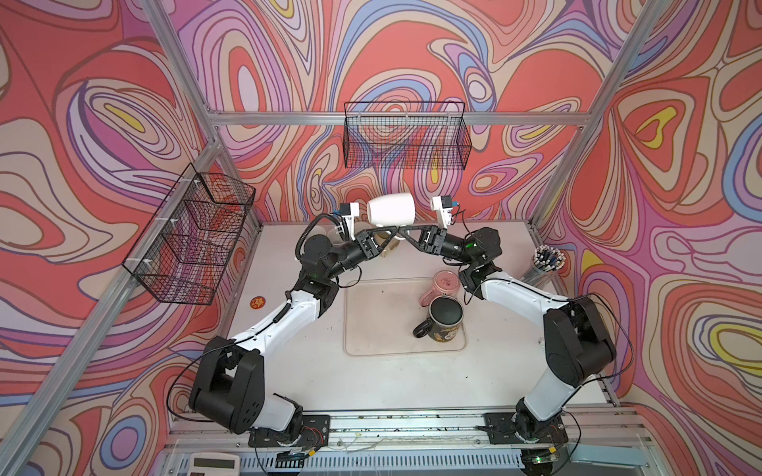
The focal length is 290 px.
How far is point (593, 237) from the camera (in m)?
0.93
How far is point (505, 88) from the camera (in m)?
0.88
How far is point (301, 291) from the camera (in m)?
0.61
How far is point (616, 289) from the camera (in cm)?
83.3
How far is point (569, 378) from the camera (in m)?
0.49
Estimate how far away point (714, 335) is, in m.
0.59
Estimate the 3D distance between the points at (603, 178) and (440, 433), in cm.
86.7
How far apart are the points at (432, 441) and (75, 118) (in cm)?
102.6
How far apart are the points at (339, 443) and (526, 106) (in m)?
1.11
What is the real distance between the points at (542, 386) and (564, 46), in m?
0.87
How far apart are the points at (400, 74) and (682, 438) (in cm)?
114.9
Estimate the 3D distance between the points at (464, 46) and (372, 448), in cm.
108.9
